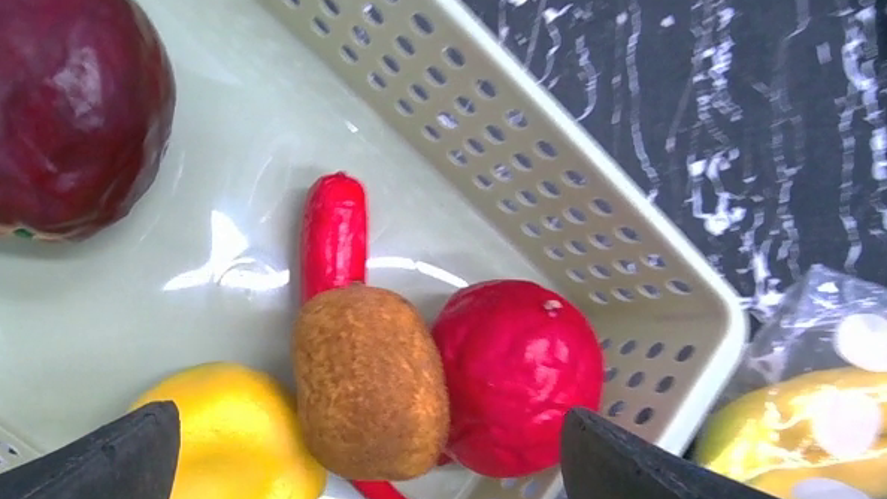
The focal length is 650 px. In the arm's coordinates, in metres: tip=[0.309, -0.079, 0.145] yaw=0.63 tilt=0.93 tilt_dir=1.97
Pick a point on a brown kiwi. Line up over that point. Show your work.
Brown kiwi: pixel (372, 402)
Spot straight below the gripper: (317, 402)
Offset right in the image ~ 0.016 m
Offset up in the image ~ 0.001 m
Image right, in the arm's axes = (cos(yaw), sin(yaw)) = (cos(0.63), sin(0.63)) = (0.808, 0.589)
Image up, in the arm's axes = (-sin(yaw), cos(yaw)) = (-0.589, 0.808)
Move = offset right * image right + offset up * image up = 0.016 * (0.808, 0.589) + 0.001 * (-0.589, 0.808) = (0.012, 0.010) m
New position = tip + move = (0.309, -0.079) + (0.012, 0.010) = (0.321, -0.069) m
Length of the move = sqrt(0.012**2 + 0.010**2) = 0.016 m
Lined up before moving (within 0.02 m)? 0.016 < 0.02, so yes
